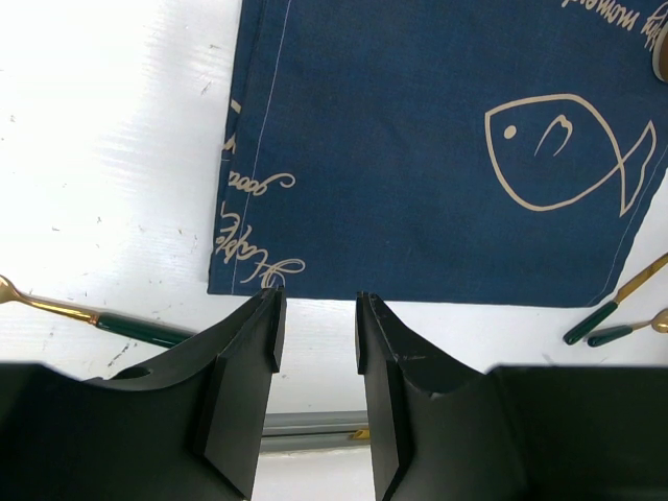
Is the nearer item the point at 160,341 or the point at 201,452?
the point at 201,452

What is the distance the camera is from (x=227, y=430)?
83 millimetres

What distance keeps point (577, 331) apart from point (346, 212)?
373mm

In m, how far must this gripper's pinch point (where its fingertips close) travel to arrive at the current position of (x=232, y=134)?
0.171

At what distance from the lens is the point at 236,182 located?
284 millimetres

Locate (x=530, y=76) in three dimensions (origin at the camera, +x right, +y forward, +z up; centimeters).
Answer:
(16.4, 33.8, 14.8)

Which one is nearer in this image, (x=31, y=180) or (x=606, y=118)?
(x=31, y=180)

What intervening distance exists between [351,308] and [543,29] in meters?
0.279

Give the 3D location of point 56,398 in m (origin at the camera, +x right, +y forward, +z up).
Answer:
(-0.025, 0.037, -0.013)

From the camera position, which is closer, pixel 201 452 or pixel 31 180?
pixel 201 452

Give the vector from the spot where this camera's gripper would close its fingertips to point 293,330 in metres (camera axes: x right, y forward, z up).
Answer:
(-0.029, 0.211, -0.050)

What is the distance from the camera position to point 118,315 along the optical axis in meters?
0.299

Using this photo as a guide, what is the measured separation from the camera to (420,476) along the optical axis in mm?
66

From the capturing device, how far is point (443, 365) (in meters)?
0.082

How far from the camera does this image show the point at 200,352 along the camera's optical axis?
8.8cm

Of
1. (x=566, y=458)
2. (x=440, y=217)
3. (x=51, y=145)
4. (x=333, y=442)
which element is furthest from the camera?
(x=333, y=442)

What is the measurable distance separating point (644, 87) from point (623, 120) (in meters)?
0.033

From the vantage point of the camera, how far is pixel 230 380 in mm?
84

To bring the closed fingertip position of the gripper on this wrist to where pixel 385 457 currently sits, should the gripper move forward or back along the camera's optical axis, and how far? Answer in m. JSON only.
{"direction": "back", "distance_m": 0.065}

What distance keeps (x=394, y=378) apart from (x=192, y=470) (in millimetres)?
39

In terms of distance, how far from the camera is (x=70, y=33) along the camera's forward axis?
0.737 feet

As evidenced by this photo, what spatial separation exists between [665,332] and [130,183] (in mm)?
717

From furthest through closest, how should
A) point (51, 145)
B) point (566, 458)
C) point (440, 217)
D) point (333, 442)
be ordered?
point (333, 442) → point (440, 217) → point (51, 145) → point (566, 458)

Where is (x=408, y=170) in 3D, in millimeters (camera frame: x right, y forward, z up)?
(61, 333, 68)

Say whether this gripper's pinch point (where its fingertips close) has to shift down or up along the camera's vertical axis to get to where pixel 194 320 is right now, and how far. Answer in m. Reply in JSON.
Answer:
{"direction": "down", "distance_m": 0.036}

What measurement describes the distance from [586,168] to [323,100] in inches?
11.21

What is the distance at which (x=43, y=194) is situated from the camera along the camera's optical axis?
0.825 ft
